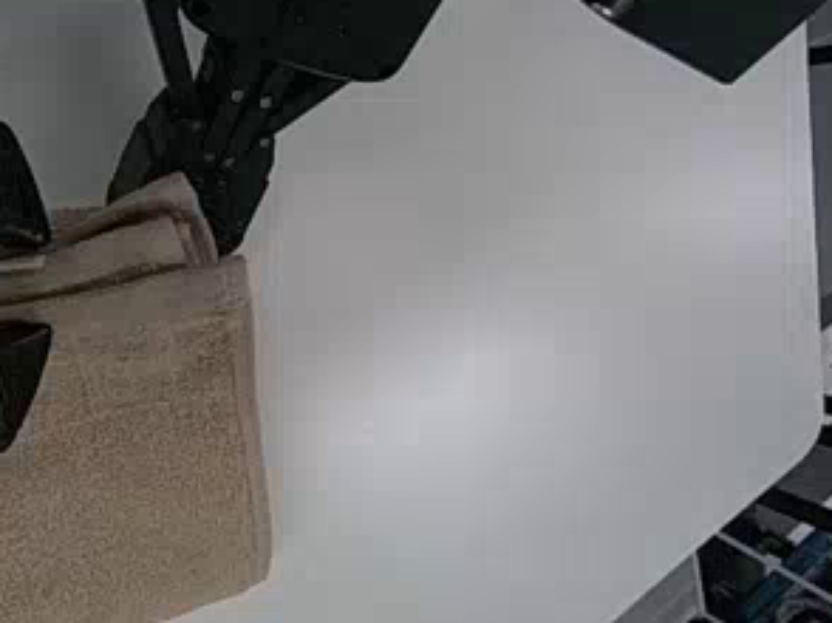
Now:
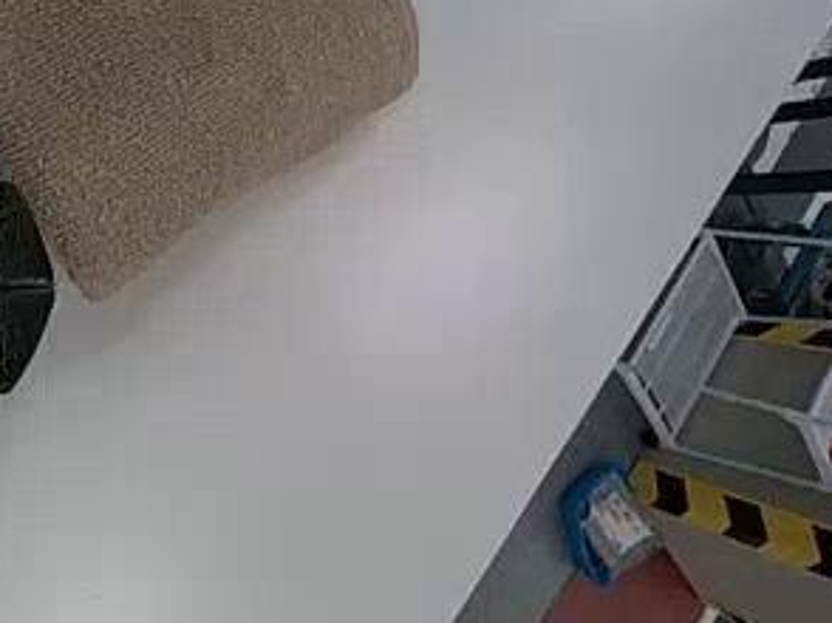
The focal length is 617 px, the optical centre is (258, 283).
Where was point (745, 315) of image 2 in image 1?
[702, 610]
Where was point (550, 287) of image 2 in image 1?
out of view
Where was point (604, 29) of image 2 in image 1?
[535, 464]
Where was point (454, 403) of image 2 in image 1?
out of view
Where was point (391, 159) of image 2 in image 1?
[284, 554]
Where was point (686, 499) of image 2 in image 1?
out of view
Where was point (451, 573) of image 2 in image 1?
out of view
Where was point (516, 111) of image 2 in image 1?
[422, 525]
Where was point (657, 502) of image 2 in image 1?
out of view
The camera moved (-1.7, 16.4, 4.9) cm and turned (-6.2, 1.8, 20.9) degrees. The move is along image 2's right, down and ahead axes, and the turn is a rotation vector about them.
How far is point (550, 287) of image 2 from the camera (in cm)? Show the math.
In image 1: out of view, so can't triangulate
Estimated depth ≈ 37.9 cm
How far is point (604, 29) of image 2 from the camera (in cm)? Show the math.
In image 1: (535, 464)
Lens distortion: small
Corrected for the turn = (535, 464) rotated by (6.2, -1.8, -20.9) degrees = (541, 290)
Shift in y = 290 - 29 = 261 px
Pixels from centre = 290 - 283 = 7 px
Depth = (focal length * move down - pixels from centre * move ahead) / shift = (617 * 16.4 - 7 * 4.9) / 261 = (10118.8 - 34.3) / 261 = 10084.5 / 261 = 38.6 cm
